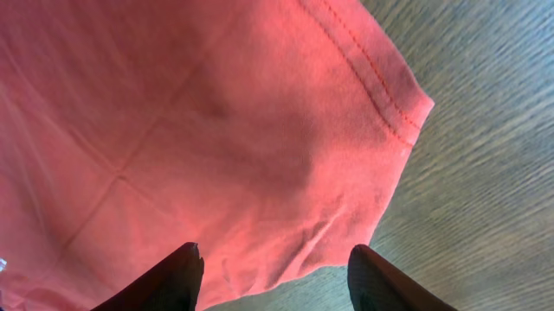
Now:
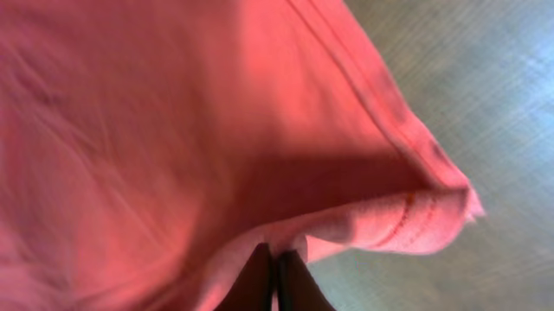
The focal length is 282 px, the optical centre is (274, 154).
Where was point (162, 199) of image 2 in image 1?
[106, 140]
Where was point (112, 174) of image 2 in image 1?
[57, 122]
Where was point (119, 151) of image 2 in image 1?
[55, 95]
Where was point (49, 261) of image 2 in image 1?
[37, 219]
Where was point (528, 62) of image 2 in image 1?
out of view
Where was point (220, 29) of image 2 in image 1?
out of view
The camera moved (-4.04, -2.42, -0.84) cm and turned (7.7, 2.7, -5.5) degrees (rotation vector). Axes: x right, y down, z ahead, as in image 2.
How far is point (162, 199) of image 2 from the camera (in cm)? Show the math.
In image 1: (106, 140)
Lens distortion: small
With the camera's turn undone = (106, 140) rotated by (-7.7, -2.7, 5.5) degrees = (88, 161)
Parallax in x = 88 - 162 = -74 px
Pixels from centre = 88 - 274 = -186 px
Depth = (focal length · move right - pixels from centre · move ahead) / parallax = (282 · (-4.04) - (-186) · (-0.84)) / (-74) = (-1139.28 - 156.24) / (-74) = -1295.52 / (-74) = 17.5 cm
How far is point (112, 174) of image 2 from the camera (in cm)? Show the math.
In image 1: (57, 122)
Lens distortion: small
With the camera's turn undone = (57, 122) rotated by (-7.7, -2.7, 5.5) degrees = (40, 138)
Parallax in x = 40 - 112 = -72 px
Pixels from centre = 40 - 274 = -234 px
Depth = (focal length · move right - pixels from centre · move ahead) / parallax = (282 · (-4.04) - (-234) · (-0.84)) / (-72) = (-1139.28 - 196.56) / (-72) = -1335.84 / (-72) = 18.6 cm
